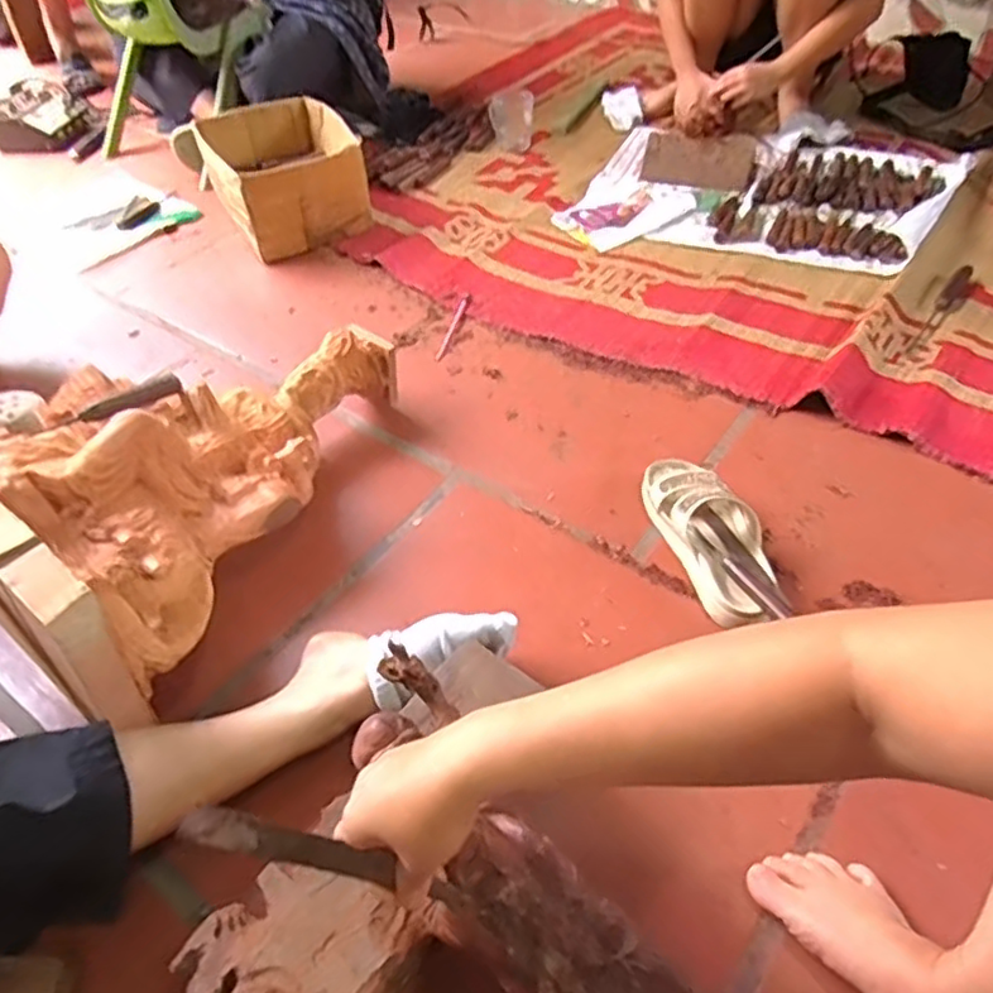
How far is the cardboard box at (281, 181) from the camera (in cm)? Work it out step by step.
Edge pixels: (264, 103), (314, 249)
Actual span: about 29.6 cm
Apparent span = sqrt((314 - 264)^2 + (249 - 103)^2) = 154 px
Focal length: about 740 px
Depth = focal length * actual span / apparent span = 740 * 29.6 / 154 = 142.2 cm
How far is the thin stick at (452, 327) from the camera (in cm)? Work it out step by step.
Edge pixels: (468, 294), (439, 361)
Actual span: about 11.5 cm
Apparent span = sqrt((468 - 439)^2 + (361 - 294)^2) = 73 px
Depth = focal length * actual span / apparent span = 740 * 11.5 / 73 = 116.6 cm
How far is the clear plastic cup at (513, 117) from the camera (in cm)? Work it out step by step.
Edge pixels: (511, 90), (511, 152)
Actual span: about 13.7 cm
Apparent span = 152 - 90 = 62 px
Depth = focal length * actual span / apparent span = 740 * 13.7 / 62 = 163.5 cm
